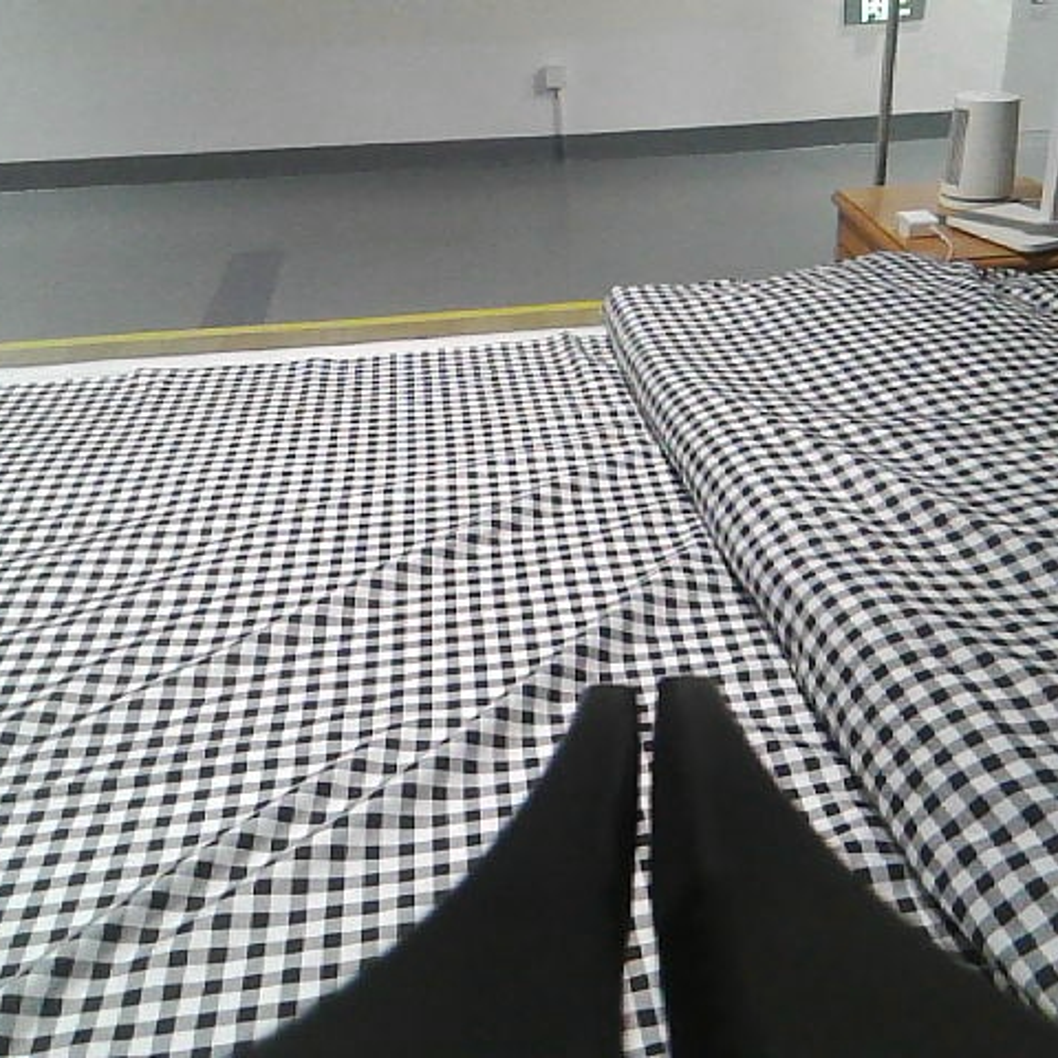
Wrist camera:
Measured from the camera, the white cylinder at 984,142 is 193.7 centimetres away.
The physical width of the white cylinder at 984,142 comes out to 11.3 centimetres.
